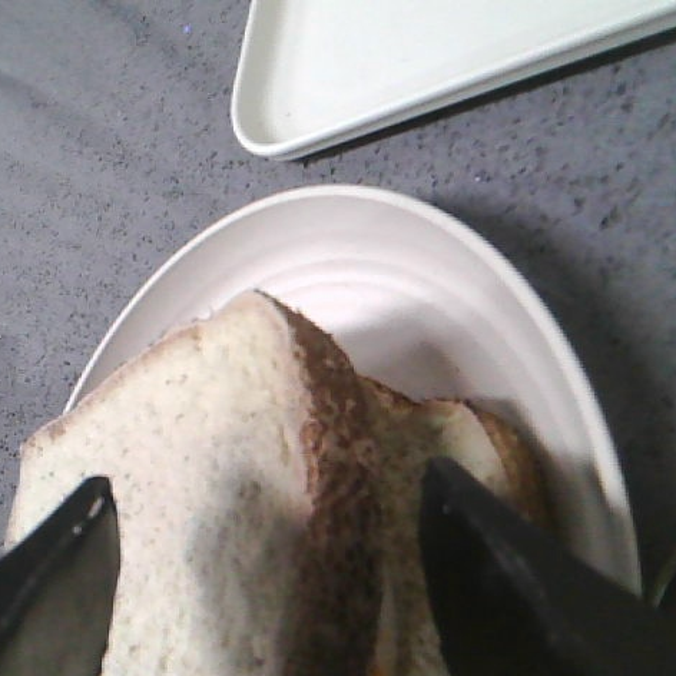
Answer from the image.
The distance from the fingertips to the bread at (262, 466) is 1 centimeter.
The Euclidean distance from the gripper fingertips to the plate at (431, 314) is 7 centimeters.
